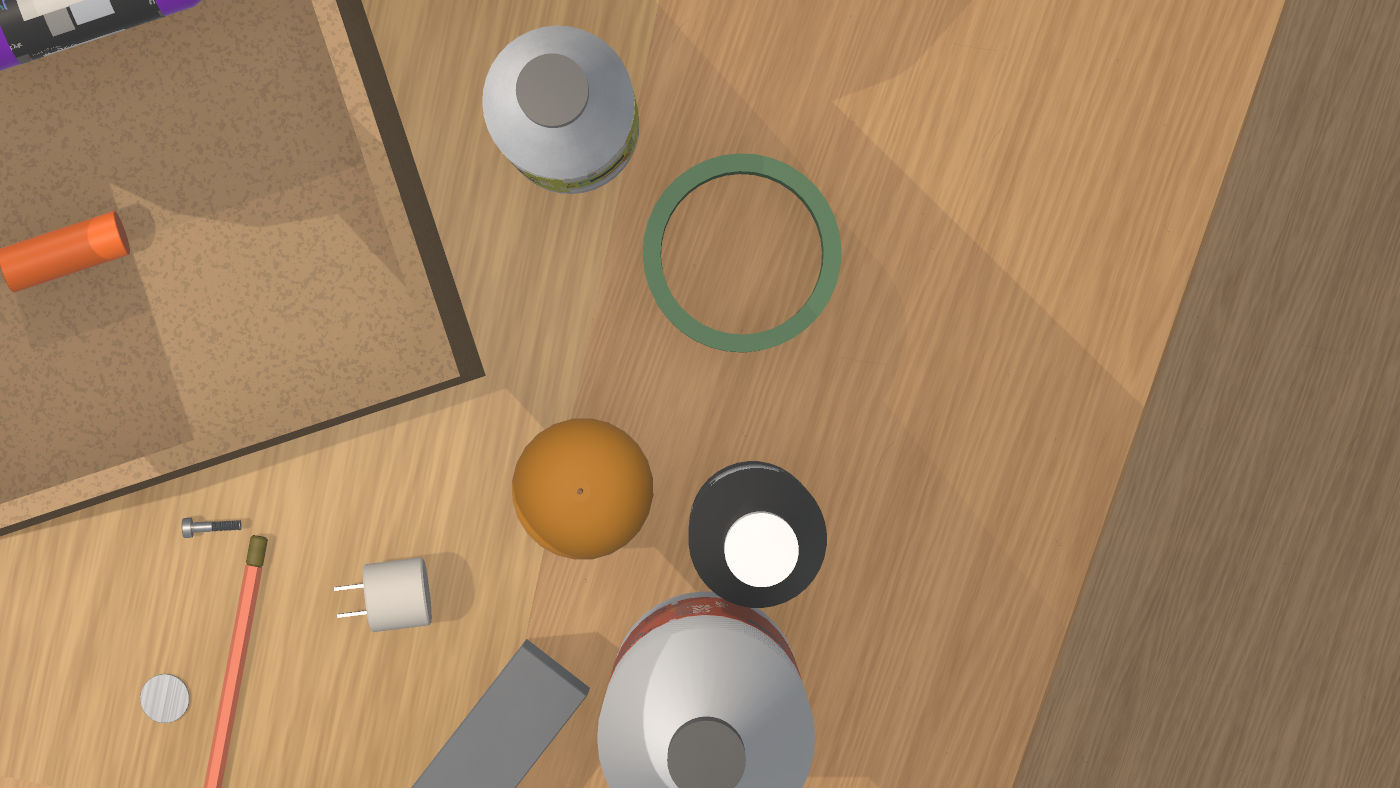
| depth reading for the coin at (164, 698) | 1.6 meters |
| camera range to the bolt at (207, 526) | 1.6 meters |
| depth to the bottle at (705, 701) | 1.3 meters |
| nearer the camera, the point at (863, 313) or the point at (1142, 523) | the point at (863, 313) |
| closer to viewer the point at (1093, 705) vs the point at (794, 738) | the point at (794, 738) |
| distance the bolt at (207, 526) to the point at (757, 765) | 0.4 meters |
